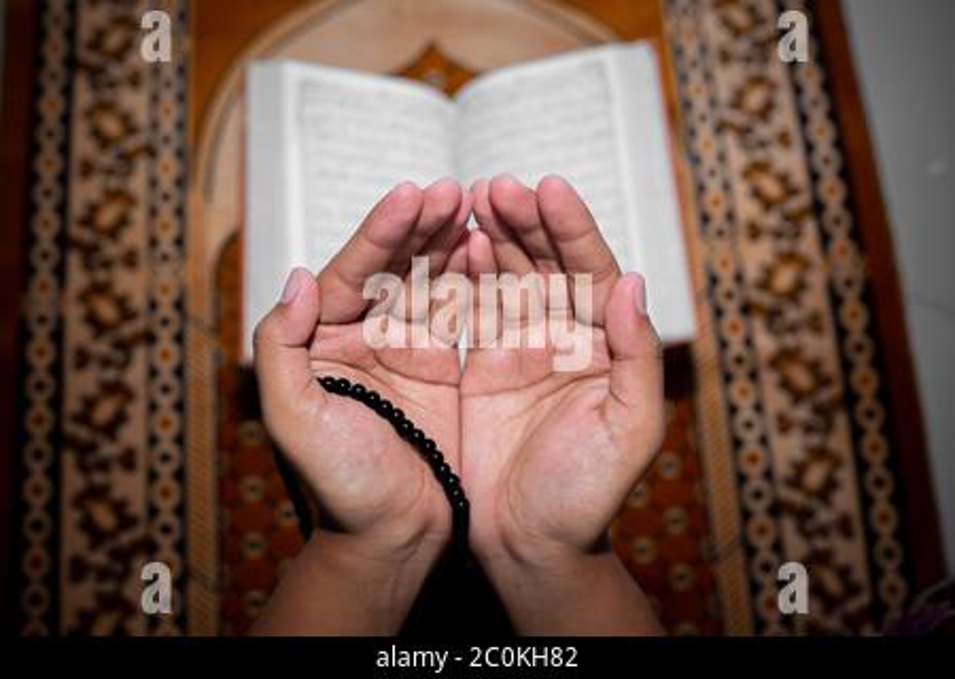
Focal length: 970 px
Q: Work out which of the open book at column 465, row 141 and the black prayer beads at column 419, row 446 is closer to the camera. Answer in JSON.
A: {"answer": "black prayer beads"}
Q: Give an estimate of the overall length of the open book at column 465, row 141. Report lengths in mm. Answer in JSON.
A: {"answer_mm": 275}
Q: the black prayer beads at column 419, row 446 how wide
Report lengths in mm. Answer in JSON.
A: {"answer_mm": 8}
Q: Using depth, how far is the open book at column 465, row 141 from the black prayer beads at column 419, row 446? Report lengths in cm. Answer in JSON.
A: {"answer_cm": 26.8}
